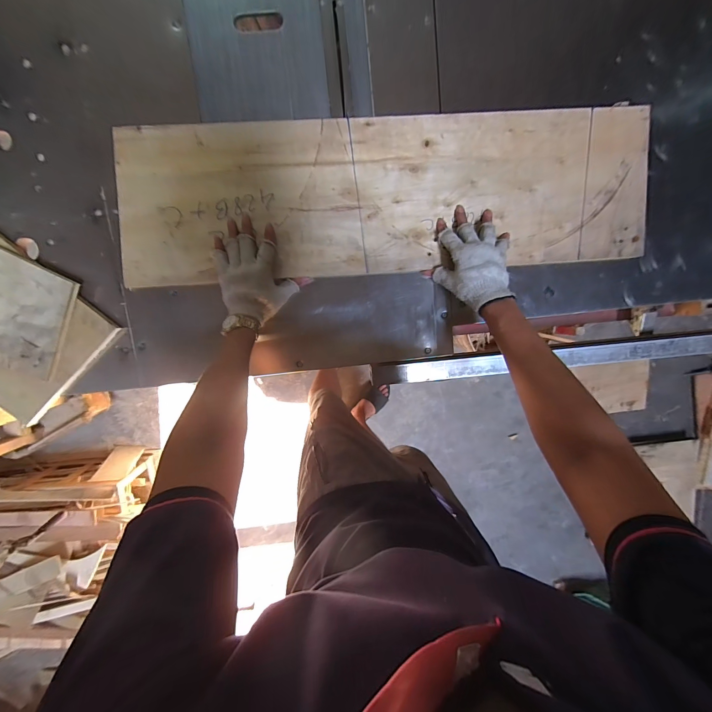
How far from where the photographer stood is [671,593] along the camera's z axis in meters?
0.220

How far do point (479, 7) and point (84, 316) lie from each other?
0.832 m

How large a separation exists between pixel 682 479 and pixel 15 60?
2256 millimetres

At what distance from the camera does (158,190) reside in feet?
1.713

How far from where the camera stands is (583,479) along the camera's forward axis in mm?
334

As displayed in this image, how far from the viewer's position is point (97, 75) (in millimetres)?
499

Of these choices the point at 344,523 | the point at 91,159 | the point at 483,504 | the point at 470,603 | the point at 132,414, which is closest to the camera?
the point at 470,603

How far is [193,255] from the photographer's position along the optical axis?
0.538 m

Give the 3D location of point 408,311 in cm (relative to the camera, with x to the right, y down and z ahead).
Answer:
(9.7, -8.1, 58.4)

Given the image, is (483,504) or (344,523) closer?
(344,523)

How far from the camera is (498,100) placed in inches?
21.13

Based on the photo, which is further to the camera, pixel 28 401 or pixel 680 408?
pixel 680 408

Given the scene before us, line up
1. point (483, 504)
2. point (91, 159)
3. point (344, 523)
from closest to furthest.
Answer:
point (344, 523), point (91, 159), point (483, 504)

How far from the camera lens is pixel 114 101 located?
0.503m

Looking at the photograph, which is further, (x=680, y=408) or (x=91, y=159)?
(x=680, y=408)

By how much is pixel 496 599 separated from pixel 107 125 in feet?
2.624

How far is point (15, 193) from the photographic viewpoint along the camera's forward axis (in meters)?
0.525

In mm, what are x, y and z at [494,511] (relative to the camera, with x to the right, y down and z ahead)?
(667, 751, 1523)

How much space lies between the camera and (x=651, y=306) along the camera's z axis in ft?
2.041

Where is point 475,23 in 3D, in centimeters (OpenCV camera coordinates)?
(19.8, -54.8, 52.2)

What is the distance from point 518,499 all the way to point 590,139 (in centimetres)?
128.5

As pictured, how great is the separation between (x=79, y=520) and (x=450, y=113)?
1581 millimetres

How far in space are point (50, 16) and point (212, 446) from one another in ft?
2.284
